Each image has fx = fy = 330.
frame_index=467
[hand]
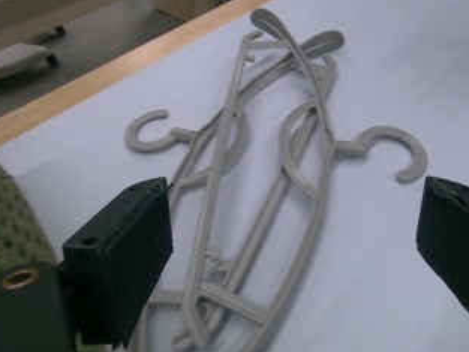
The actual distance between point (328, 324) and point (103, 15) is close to 227 centimetres.
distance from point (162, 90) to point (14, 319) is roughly 38 centimetres
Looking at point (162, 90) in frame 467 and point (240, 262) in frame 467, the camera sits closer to point (240, 262) in frame 467.
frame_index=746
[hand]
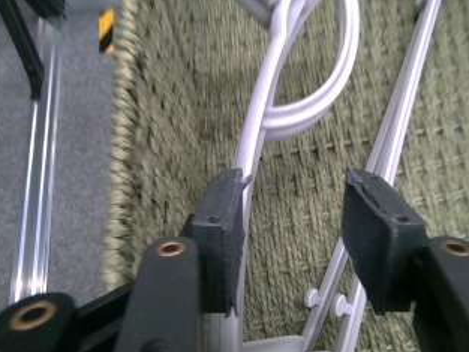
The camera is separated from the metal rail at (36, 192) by 90 centimetres.
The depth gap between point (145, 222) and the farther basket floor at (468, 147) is 9 centimetres.
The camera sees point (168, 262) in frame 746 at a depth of 7 centimetres.
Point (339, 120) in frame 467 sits 33 centimetres from the camera.
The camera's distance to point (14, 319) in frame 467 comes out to 5 centimetres.
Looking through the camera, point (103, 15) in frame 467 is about 203 centimetres away.
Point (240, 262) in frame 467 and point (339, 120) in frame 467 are 18 centimetres apart.
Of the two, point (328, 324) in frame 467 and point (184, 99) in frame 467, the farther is point (184, 99) in frame 467.
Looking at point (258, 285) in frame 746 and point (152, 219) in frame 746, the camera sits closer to point (152, 219) in frame 746.
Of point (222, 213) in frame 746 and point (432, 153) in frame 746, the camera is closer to point (222, 213) in frame 746.
